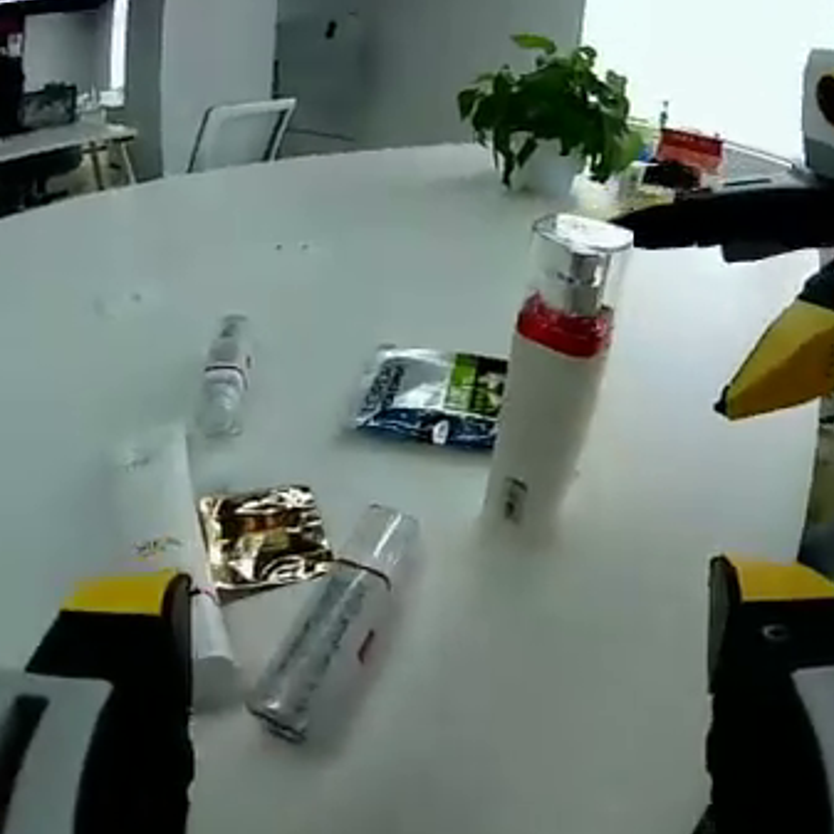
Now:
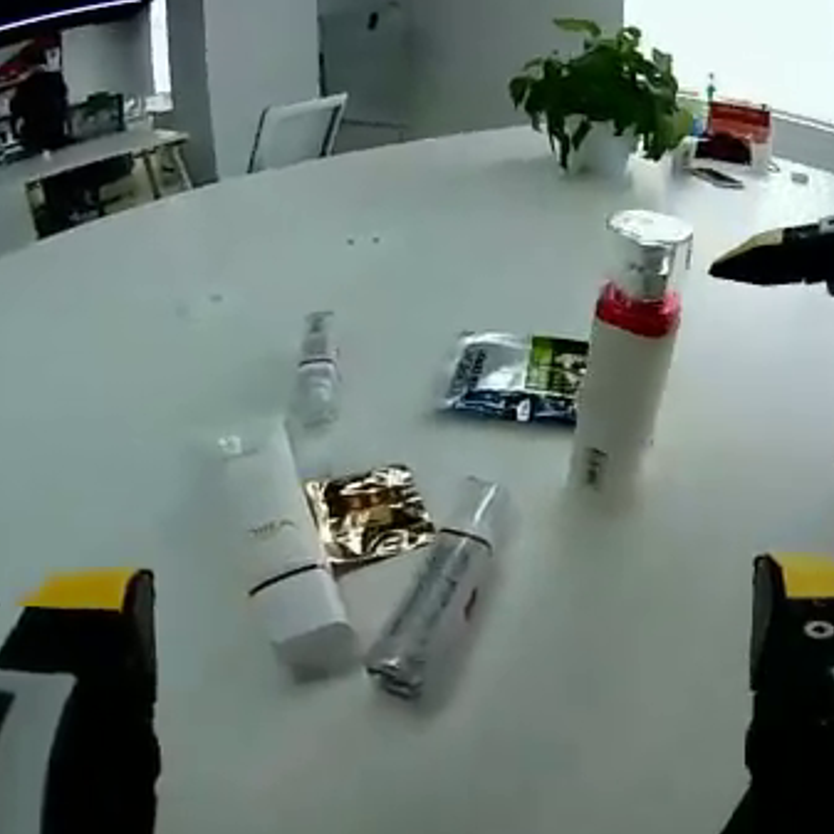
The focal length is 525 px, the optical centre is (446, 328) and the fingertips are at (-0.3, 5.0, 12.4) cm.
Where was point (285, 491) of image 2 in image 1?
[175, 507]
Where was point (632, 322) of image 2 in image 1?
[557, 339]
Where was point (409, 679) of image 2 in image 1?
[293, 724]
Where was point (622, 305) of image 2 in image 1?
[547, 319]
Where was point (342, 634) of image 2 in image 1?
[223, 669]
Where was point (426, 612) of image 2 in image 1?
[315, 653]
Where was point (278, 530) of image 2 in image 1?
[162, 550]
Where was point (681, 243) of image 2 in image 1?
[616, 251]
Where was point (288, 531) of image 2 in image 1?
[173, 551]
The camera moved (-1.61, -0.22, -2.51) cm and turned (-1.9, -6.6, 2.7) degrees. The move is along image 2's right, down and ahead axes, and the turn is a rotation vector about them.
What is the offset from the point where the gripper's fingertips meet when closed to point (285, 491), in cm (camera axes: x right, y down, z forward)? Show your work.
In image 1: (175, 507)
Lens distortion: too large to triangulate
Depth by eye ≈ 26.6 cm
Right of the camera ≈ -8.7 cm
Down from the camera ≈ 8.8 cm
From the fingertips = (right, down, depth) − fingertips = (-8.7, 8.8, 26.6) − (-0.3, 5.0, 12.4) = (-8.4, 3.8, 14.2) cm
Is that point where the fingertips would close? no
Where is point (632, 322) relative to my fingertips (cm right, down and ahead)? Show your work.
In image 1: (557, 339)
Lens distortion: too large to triangulate
Depth by eye ≈ 23.0 cm
Right of the camera ≈ 8.5 cm
Down from the camera ≈ -0.2 cm
From the fingertips = (right, down, depth) − fingertips = (8.5, -0.2, 23.0) − (-0.3, 5.0, 12.4) = (8.8, -5.2, 10.6) cm
Is that point where the fingertips would close? no
